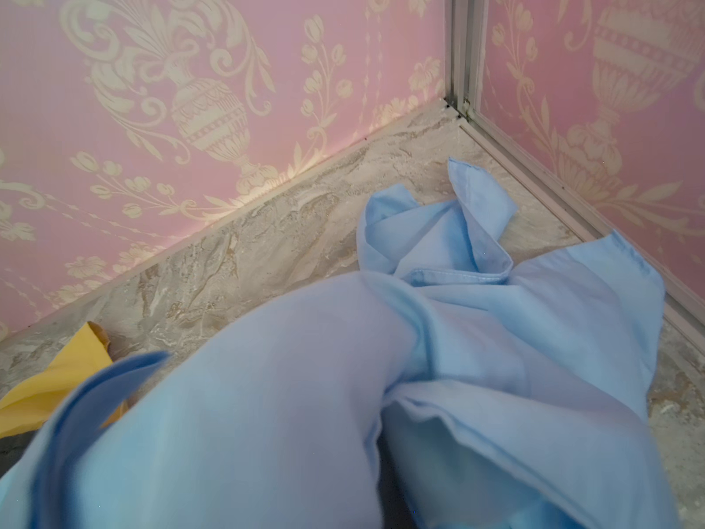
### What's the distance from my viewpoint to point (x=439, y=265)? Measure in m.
0.261

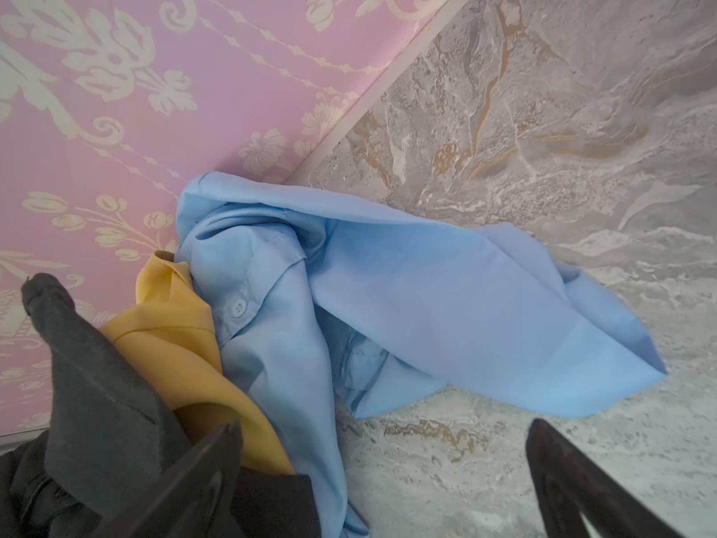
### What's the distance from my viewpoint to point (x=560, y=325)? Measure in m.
0.139

